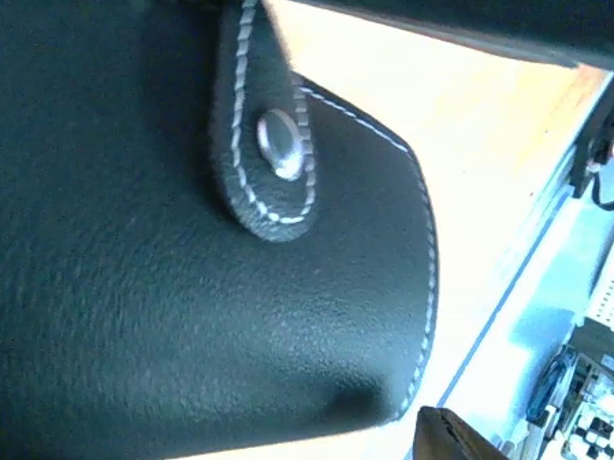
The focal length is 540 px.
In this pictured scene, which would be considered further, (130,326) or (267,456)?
(267,456)

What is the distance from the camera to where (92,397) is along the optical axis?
6.5cm

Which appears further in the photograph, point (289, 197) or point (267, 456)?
point (267, 456)

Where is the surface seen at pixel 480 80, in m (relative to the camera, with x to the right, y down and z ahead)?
(0.072, -0.062, 0.226)

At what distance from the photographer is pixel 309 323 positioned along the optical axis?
0.089 metres

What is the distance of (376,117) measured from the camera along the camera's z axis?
168 mm

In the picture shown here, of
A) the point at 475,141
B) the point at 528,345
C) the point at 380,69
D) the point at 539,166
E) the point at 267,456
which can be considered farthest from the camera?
the point at 528,345

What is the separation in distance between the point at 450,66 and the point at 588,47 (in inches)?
5.75

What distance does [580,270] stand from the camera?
27.25 inches

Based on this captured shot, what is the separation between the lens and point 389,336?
102mm

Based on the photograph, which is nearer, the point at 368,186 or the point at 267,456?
the point at 368,186

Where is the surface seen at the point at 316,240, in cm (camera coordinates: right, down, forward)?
(0.2, 0.2, 8.9)

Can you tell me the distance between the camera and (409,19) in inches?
2.47

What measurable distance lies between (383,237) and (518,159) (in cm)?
24.3

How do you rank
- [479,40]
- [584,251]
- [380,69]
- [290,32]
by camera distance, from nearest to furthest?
[479,40], [290,32], [380,69], [584,251]

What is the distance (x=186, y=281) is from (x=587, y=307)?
37.52 inches

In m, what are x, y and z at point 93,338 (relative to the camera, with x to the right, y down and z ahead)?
(-0.026, 0.013, 0.064)

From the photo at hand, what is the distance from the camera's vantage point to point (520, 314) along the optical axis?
1.543 feet

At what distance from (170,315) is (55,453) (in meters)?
0.022

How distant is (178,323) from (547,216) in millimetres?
415

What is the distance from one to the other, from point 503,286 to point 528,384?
0.357 meters

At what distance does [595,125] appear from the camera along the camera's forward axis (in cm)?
42.3

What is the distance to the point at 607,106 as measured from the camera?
0.433 m
